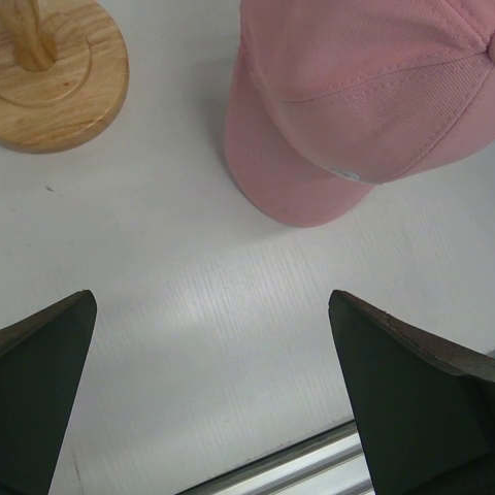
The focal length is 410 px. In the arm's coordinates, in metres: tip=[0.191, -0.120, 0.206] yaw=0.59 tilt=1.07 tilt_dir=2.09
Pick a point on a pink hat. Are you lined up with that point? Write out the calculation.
Pink hat: pixel (364, 92)
Spot straight below the gripper: (182, 316)
Offset right in the image: about 0.074 m
Offset up in the image: about 0.098 m
Image right, in the arm's axes = (cos(yaw), sin(yaw)) = (cos(0.59), sin(0.59)) = (0.831, 0.556)
Image up, in the arm's axes = (-sin(yaw), cos(yaw)) = (-0.556, 0.831)
Move = offset right * image right + offset up * image up = 0.074 * (0.831, 0.556) + 0.098 * (-0.556, 0.831) = (0.007, 0.123) m
New position = tip + move = (0.191, -0.120) + (0.007, 0.123) = (0.198, 0.003) m
Length of the move = sqrt(0.007^2 + 0.123^2) = 0.123 m
Lined up (within 0.02 m)? 0.123 >= 0.02, so no
